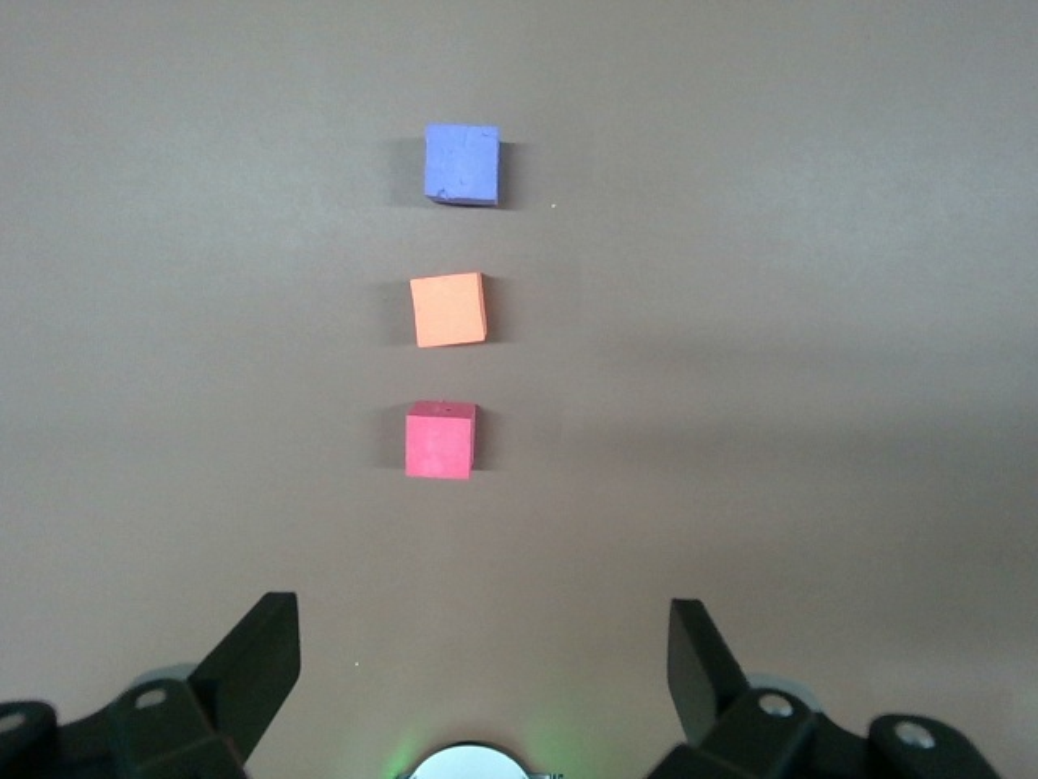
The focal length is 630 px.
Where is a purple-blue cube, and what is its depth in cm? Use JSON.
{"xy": [463, 153], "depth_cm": 53.1}
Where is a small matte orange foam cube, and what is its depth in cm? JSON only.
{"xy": [448, 301], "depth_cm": 54.2}
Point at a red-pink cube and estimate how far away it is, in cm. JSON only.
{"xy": [441, 429], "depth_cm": 58.1}
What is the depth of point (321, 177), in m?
0.59
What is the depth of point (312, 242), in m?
0.60
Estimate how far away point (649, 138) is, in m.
0.58
